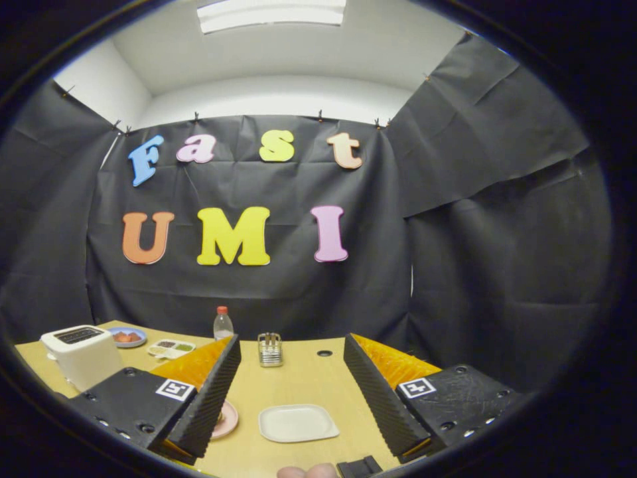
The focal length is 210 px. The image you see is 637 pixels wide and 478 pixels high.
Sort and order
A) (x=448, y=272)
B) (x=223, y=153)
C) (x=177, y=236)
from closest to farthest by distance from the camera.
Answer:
1. (x=448, y=272)
2. (x=177, y=236)
3. (x=223, y=153)

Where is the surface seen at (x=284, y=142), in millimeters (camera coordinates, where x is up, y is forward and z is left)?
(647, 1118, 183)

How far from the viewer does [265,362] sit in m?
0.54

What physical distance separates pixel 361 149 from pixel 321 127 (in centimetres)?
30.2

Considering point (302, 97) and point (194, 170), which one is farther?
point (302, 97)

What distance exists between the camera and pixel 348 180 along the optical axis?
112.6cm

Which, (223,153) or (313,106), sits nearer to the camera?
(223,153)

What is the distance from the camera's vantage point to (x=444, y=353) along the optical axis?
65.5cm

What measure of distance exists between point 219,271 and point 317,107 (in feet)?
4.41

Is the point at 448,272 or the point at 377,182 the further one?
the point at 377,182

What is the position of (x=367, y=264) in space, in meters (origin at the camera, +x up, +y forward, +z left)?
(-0.147, 1.064, -0.249)

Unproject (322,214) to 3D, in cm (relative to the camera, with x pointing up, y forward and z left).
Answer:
(14.0, 107.4, -1.9)

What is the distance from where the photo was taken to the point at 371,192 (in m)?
1.13

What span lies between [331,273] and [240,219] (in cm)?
54.0

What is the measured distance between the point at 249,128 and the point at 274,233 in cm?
76.7

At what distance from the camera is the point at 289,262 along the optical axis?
1007mm

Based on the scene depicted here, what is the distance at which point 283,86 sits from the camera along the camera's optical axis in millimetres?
1212

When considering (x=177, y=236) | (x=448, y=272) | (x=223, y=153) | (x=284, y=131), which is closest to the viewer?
(x=448, y=272)

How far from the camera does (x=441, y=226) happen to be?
82.1cm

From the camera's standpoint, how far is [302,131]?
115.8 cm

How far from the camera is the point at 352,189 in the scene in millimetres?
1108

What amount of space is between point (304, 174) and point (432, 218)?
700 millimetres

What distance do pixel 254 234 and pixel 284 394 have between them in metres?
0.81
